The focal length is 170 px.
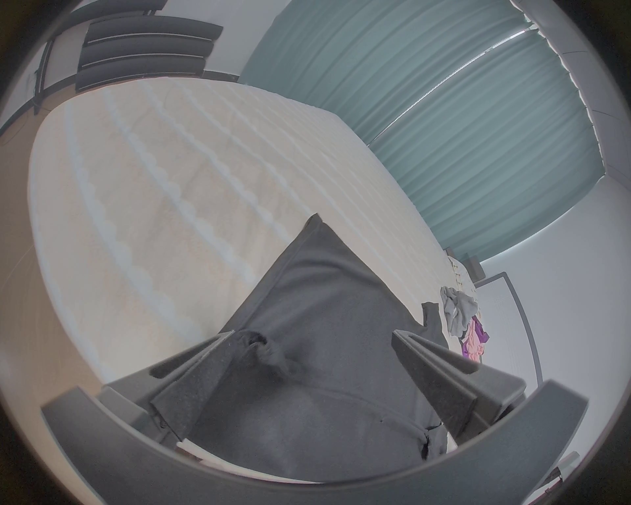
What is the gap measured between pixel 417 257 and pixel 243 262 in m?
0.61

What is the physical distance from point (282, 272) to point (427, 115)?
169.8cm

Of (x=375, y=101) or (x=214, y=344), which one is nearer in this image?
(x=214, y=344)

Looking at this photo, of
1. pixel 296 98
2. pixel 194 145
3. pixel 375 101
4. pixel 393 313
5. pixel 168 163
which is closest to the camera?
pixel 168 163

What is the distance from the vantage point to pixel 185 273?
13.1cm

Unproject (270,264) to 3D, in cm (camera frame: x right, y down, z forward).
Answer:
(-5.1, 1.3, 19.4)

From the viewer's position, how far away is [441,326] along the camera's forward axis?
44.8 centimetres

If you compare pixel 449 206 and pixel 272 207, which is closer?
pixel 272 207

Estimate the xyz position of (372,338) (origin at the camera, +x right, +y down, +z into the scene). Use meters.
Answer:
(0.087, 0.129, 0.236)

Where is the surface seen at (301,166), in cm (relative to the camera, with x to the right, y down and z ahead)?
(-2.8, -18.3, 33.7)

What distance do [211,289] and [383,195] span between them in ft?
2.23

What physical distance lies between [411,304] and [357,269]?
0.22 metres

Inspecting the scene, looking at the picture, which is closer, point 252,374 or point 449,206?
point 252,374

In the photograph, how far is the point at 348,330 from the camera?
0.21m

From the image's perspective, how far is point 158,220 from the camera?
12.8 centimetres

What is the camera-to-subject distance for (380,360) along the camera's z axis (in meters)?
0.23

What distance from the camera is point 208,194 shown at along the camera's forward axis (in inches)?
6.91

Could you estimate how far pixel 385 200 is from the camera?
0.64 metres

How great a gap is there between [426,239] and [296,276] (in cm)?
94.6

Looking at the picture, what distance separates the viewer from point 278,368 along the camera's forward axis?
13.8 centimetres

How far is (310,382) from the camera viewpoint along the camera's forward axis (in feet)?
0.49

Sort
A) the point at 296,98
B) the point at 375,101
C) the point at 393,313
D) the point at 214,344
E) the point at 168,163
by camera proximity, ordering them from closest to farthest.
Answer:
the point at 214,344, the point at 168,163, the point at 393,313, the point at 375,101, the point at 296,98

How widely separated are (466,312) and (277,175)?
78.5 centimetres
